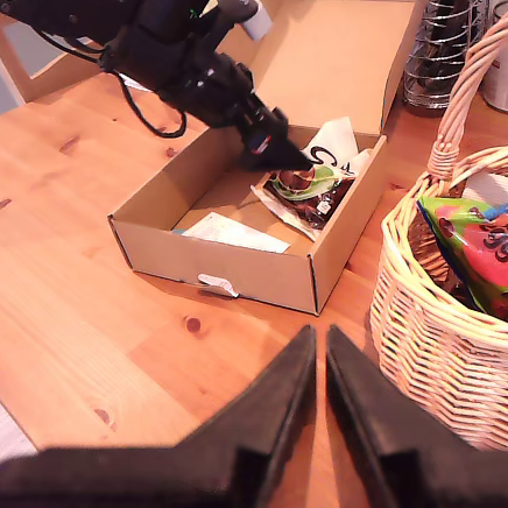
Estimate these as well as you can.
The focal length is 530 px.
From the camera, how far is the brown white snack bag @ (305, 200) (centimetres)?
51.9
